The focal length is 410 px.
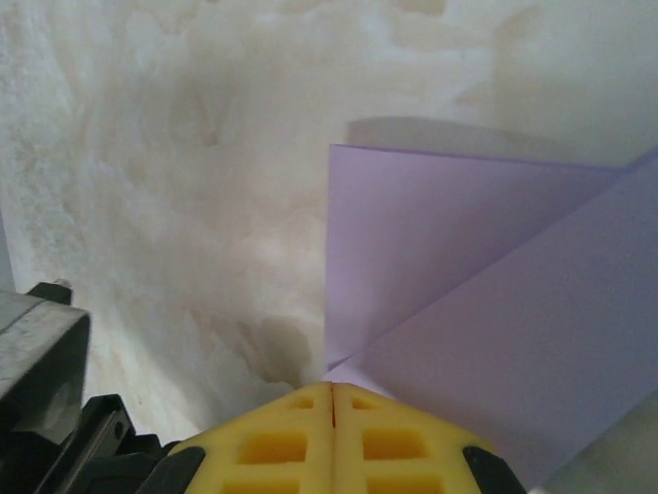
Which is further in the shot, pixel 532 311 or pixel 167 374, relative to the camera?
pixel 167 374

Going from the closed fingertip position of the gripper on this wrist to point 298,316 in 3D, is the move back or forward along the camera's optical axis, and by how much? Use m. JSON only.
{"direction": "forward", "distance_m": 0.033}

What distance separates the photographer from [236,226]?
14.1 cm

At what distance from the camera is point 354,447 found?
0.211 ft

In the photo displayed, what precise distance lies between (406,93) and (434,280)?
41 millimetres

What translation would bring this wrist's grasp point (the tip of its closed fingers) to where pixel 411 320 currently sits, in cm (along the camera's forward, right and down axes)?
(0.1, 1.9, -1.9)

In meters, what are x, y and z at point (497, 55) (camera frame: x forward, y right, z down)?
(0.074, 0.031, -0.036)

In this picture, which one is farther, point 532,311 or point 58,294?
point 58,294

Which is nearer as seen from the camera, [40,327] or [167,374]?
[40,327]

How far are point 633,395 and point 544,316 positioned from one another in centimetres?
1.8

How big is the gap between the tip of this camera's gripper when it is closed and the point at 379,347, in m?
0.019

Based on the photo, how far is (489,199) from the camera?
7.9cm

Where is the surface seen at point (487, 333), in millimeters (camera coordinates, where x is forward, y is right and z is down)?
(83, 33, 17)

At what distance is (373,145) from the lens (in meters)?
0.096

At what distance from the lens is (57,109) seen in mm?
260

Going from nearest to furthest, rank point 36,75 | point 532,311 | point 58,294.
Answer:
1. point 532,311
2. point 58,294
3. point 36,75

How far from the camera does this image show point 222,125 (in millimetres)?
137

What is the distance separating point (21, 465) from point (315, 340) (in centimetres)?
7.6

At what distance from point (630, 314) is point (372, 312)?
0.179 ft

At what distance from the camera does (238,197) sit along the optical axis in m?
0.137

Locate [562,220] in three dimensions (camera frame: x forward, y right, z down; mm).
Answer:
(70, 41, -5)

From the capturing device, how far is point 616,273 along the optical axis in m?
0.067

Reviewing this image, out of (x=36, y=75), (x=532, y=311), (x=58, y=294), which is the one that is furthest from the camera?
(x=36, y=75)

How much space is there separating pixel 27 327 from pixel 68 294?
28 mm

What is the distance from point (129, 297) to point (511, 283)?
0.695 ft

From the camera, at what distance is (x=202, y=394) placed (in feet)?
0.604

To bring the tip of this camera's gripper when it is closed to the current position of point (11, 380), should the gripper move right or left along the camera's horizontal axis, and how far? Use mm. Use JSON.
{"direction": "left", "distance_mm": 57}
